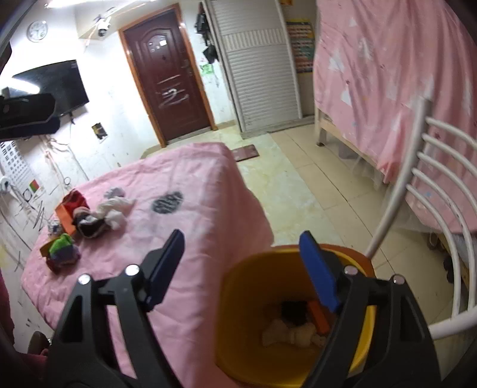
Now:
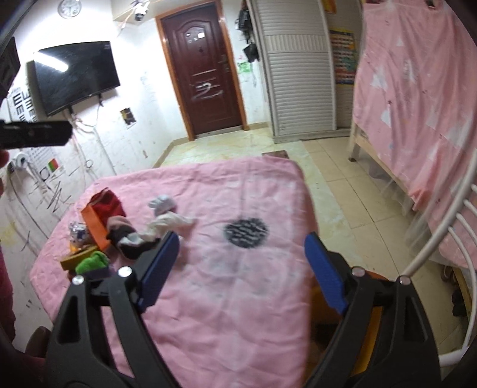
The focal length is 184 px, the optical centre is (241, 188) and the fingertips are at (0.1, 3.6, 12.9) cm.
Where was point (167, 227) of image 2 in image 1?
[113, 207]
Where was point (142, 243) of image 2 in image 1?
[95, 221]
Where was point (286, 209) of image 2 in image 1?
[202, 180]
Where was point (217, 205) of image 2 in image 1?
[152, 187]
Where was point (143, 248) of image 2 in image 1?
[96, 225]
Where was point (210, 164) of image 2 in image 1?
[153, 157]
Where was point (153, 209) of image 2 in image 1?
[106, 198]
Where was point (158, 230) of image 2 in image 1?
[105, 209]
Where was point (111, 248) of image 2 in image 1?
[77, 233]
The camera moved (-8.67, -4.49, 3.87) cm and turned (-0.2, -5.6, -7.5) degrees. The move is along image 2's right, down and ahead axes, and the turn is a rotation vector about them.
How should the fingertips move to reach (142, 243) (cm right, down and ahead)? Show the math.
Same point in image 1: (95, 221)
Lens distortion: too large to triangulate
Depth ≈ 19.3 cm
Right of the camera ≈ -12.1 cm
Down from the camera ≈ 6.7 cm
Offset = (right, down, depth) - fingertips = (-12.1, 6.7, 19.3) - (0.1, 3.6, 12.9) = (-12.2, 3.1, 6.4) cm
Would the fingertips close on that exact spot? no
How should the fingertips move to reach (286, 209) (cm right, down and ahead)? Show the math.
Same point in image 1: (202, 180)
Lens distortion: small
Without the rotation = (202, 180) rotated by (0.2, 5.6, 7.5) degrees = (222, 176)
Disparity in x = 222 - 286 = -64 px
Pixels from centre = 222 - 241 = -19 px
Depth = (focal length * move right - pixels from centre * move ahead) / disparity = (184 * (-8.67) - (-19) * 3.87) / (-64) = (-1595.28 - (-73.53)) / (-64) = -1521.75 / (-64) = 23.8 cm
Right of the camera ≈ 6.0 cm
Down from the camera ≈ 2.8 cm
Offset = (right, down, depth) - fingertips = (6.0, 2.8, 23.8) - (0.1, 3.6, 12.9) = (5.9, -0.8, 10.9) cm
Would the fingertips close on that exact spot? no
